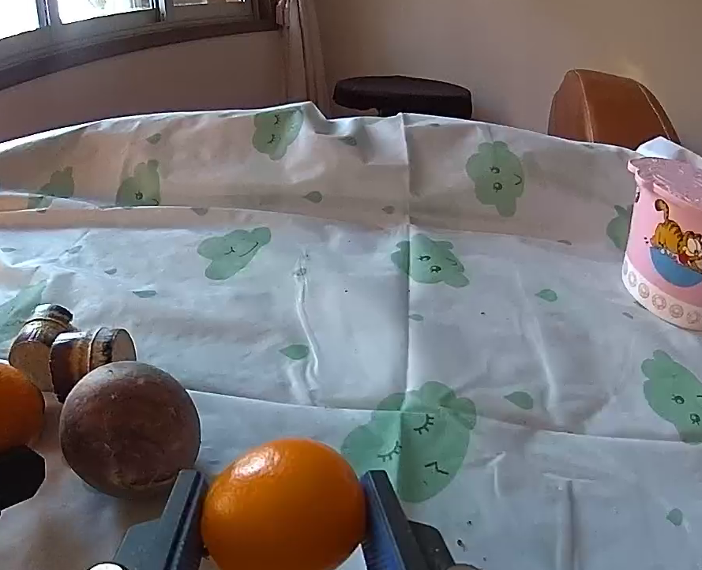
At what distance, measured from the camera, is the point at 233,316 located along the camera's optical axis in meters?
0.245

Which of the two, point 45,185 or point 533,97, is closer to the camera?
point 45,185

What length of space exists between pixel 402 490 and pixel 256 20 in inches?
89.87

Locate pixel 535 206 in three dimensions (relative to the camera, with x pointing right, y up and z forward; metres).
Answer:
(0.139, 0.062, 0.343)

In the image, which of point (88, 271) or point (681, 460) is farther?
point (88, 271)

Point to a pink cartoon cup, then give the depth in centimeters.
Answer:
(688, 245), 23.6 centimeters

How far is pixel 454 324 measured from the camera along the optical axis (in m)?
0.241

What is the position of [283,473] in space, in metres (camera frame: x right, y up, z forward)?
(-0.014, -0.040, 0.096)

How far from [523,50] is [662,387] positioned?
2.284 metres

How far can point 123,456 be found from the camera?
0.127 m

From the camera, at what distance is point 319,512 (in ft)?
0.302

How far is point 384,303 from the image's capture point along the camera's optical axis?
25.5 cm

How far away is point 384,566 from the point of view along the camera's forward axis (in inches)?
3.34

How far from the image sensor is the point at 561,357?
22.6 cm

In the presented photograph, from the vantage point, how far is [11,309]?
24.6cm

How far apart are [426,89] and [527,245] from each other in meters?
1.830

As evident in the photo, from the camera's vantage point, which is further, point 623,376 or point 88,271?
point 88,271

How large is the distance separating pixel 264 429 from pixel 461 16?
94.99 inches
